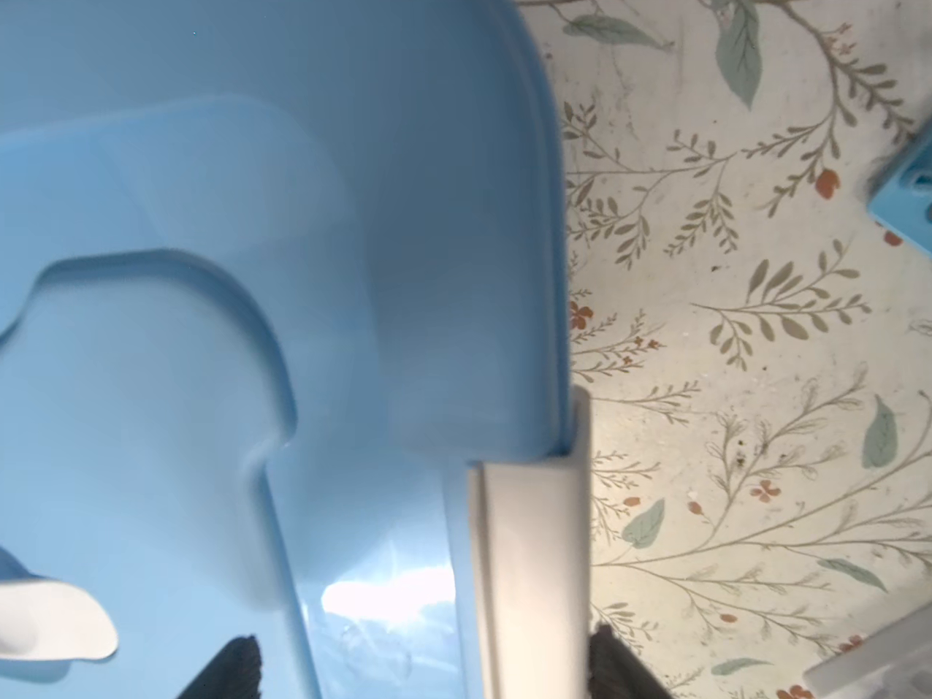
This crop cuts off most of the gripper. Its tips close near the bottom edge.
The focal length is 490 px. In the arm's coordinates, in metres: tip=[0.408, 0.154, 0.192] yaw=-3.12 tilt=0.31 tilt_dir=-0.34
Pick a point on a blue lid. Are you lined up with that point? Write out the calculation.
Blue lid: at (158, 270)
Spot straight below the gripper: (425, 641)
Gap right in the image ≈ -0.042 m
Gap up in the image ≈ 0.068 m
Image right, in the arm's axes = (cos(yaw), sin(yaw)) = (cos(-3.12), sin(-3.12)) = (-1.000, -0.022)
Image up, in the arm's axes = (-sin(yaw), cos(yaw)) = (0.022, -1.000)
Move = gap right * image right + gap up * image up = -0.042 * (-1.000, -0.022) + 0.068 * (0.022, -1.000) = (0.043, -0.067) m
Target = tip + move = (0.408, 0.154) + (0.043, -0.067) = (0.451, 0.087) m
Length of the move = sqrt(0.043^2 + (-0.067)^2) = 0.080 m
Lined up (within 0.02 m)? 0.080 >= 0.02, so no
